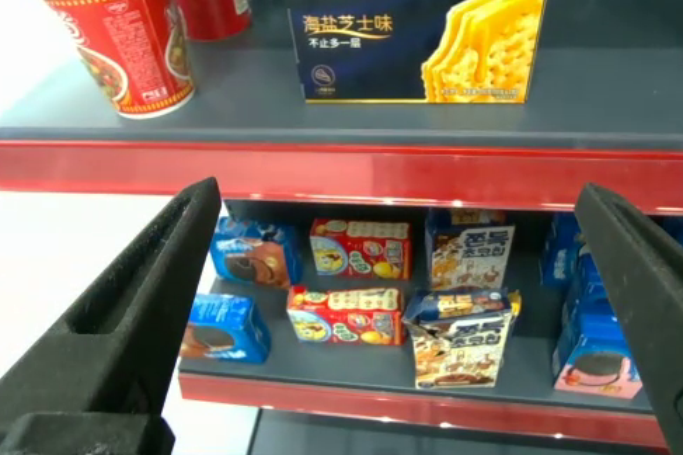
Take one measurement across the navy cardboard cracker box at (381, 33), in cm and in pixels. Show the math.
Actual size ~ 15.7 cm
Edge pixels: (292, 33), (537, 33)
Size in pixels = 537 - 292 = 245 px
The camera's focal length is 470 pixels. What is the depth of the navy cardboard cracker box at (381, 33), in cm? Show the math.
Depth = focal length * actual size / size in pixels = 470 * 15.7 / 245 = 30.1 cm
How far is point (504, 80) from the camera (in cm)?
31.3
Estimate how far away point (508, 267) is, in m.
0.701
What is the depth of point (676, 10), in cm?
40.5
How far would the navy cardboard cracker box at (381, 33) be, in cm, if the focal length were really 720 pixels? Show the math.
Depth = focal length * actual size / size in pixels = 720 * 15.7 / 245 = 46.1 cm
